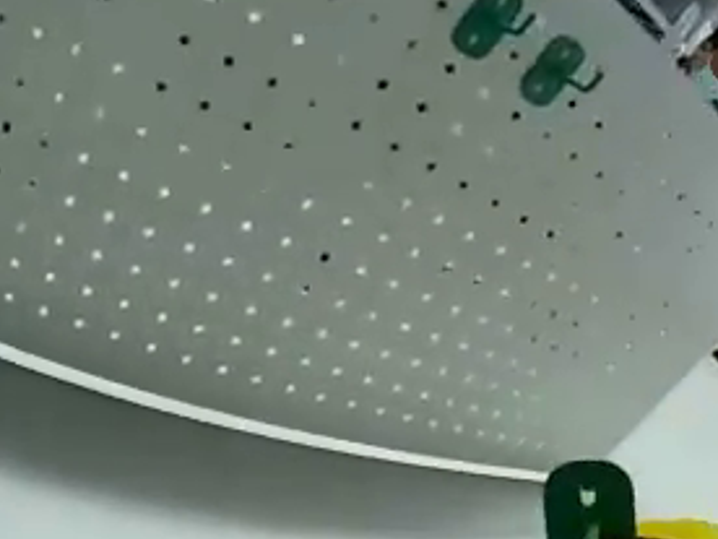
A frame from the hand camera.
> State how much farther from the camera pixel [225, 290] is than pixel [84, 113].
Approx. 2.9 inches
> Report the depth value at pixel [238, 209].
Approx. 11.9 inches
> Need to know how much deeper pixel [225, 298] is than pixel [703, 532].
Approx. 8.2 inches
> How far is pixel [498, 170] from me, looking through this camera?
Approx. 12.4 inches
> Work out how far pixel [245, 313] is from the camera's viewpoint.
Approx. 13.4 inches
